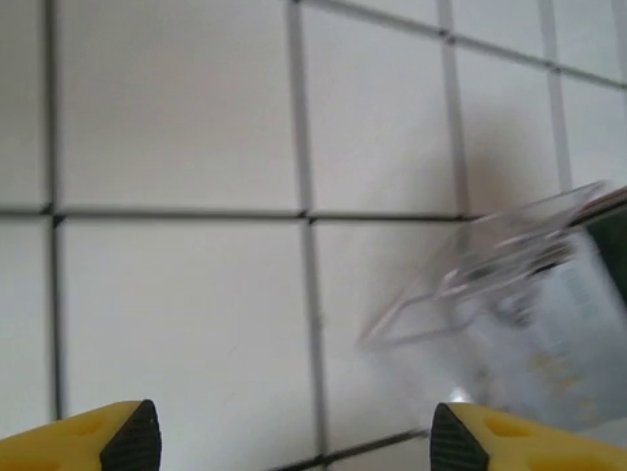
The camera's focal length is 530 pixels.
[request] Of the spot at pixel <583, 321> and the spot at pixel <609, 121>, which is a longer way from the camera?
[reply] The spot at pixel <609, 121>.
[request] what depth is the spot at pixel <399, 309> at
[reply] 24.7 cm.
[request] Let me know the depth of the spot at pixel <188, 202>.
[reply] 19.3 cm.
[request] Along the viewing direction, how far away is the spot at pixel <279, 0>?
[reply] 22.7 cm.
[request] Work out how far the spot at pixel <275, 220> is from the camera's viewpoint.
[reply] 21.4 cm.
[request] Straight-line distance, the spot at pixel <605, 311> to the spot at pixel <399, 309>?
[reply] 8.7 cm.
